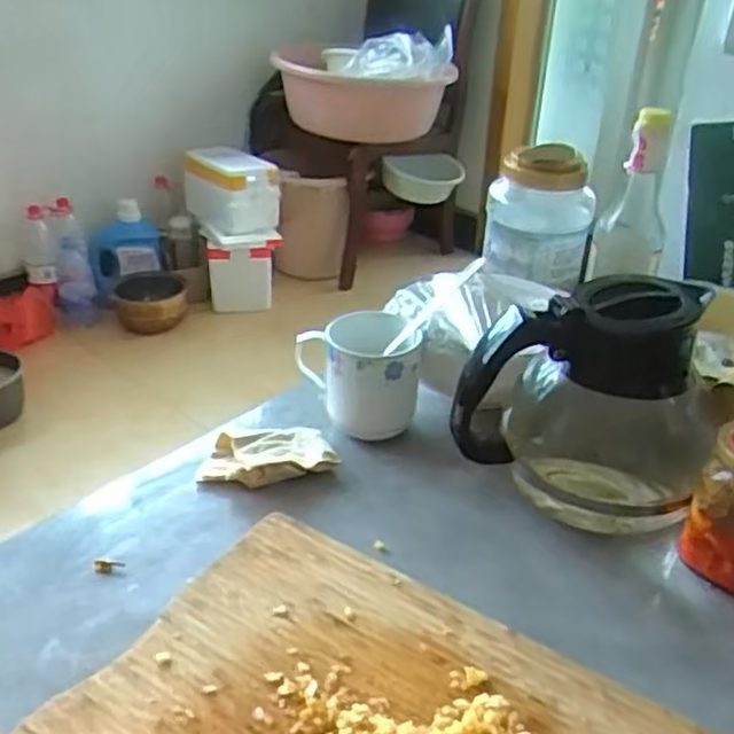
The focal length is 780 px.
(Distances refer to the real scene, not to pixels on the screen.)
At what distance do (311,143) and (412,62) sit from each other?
37.1cm

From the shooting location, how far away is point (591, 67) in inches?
87.60

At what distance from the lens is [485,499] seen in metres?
0.603

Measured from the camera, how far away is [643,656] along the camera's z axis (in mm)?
486

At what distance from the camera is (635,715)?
1.387ft

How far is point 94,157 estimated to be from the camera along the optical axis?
1929 millimetres

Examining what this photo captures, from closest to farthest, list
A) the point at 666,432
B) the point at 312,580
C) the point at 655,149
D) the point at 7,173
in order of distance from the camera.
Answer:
the point at 312,580
the point at 666,432
the point at 655,149
the point at 7,173

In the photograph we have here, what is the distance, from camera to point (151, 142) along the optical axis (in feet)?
6.504

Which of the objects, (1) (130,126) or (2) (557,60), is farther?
(2) (557,60)

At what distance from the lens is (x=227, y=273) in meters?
2.072

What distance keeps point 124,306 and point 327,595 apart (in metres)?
1.658

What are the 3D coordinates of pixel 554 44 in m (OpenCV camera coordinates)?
(0.547, -0.941, 2.262)

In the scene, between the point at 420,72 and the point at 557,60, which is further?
the point at 557,60

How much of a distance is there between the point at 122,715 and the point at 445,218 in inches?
89.18

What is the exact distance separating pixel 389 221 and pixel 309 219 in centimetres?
36.6

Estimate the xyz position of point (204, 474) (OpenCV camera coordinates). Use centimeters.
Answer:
(-12.8, 8.4, 61.1)

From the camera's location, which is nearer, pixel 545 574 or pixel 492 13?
pixel 545 574

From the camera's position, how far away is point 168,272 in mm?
2079

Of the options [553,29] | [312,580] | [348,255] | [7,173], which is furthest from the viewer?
[348,255]

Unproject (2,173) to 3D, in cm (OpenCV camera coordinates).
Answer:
(-85.7, -45.5, 182.7)

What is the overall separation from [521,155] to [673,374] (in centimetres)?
33.7

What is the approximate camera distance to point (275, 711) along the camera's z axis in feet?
1.370

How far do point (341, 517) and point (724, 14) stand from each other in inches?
25.08
